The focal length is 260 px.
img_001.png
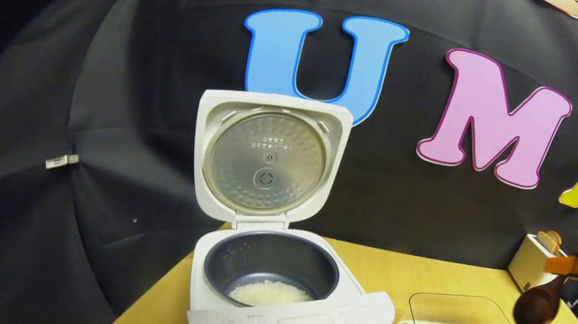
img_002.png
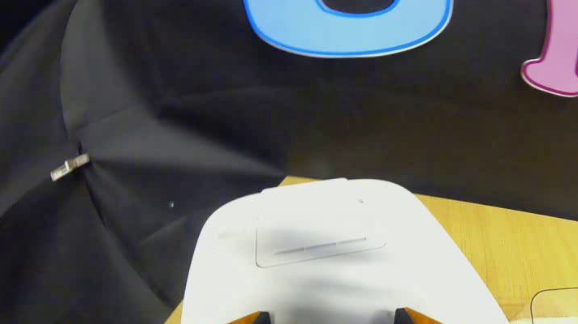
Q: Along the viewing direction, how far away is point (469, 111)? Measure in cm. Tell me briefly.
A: Roughly 33.0 centimeters from the viewpoint.
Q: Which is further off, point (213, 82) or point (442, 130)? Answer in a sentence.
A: It would be point (213, 82).
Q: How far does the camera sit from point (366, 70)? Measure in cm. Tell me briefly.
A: Roughly 35.7 centimeters.
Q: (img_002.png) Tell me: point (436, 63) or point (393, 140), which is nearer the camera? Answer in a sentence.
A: That would be point (436, 63).
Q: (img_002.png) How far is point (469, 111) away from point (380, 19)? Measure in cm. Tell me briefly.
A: Straight line: 20.8 centimeters.
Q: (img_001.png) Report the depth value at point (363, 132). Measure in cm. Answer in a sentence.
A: It's roughly 54.4 centimeters from the lens.
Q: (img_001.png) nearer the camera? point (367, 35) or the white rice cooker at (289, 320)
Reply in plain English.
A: The white rice cooker at (289, 320), by the look of it.
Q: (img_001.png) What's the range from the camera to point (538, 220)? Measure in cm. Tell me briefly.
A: About 47.7 centimeters.
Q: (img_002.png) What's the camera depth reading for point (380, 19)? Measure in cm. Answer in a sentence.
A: I'd estimate 29.1 centimeters.
